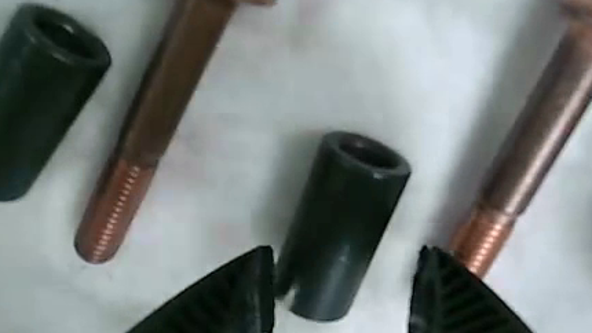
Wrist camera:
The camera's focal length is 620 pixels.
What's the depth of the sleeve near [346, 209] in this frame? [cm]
11.7 cm or so.
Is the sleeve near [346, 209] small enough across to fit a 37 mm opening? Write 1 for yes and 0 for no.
1
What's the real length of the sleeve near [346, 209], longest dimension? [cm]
I'd guess 4.0 cm.
